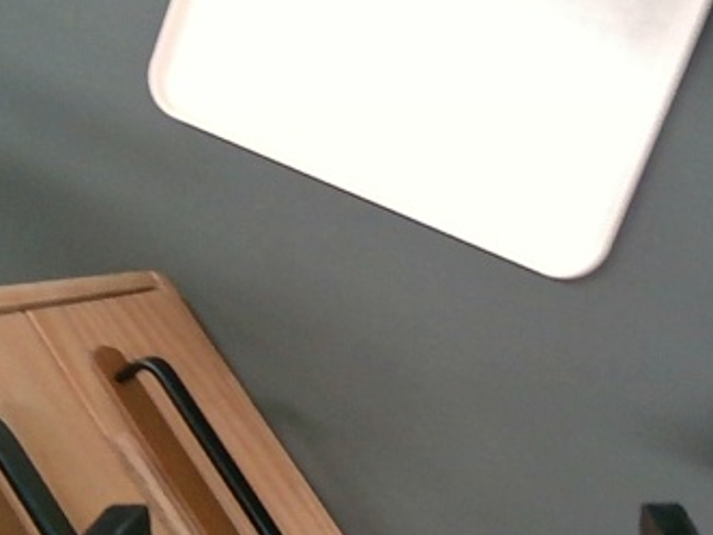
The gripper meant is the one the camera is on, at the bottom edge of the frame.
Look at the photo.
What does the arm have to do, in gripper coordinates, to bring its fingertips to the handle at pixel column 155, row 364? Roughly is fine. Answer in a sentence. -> In the end effector's own frame, reaching the handle at pixel column 155, row 364 takes a move of 18 cm to the left, 8 cm down and 37 cm forward.
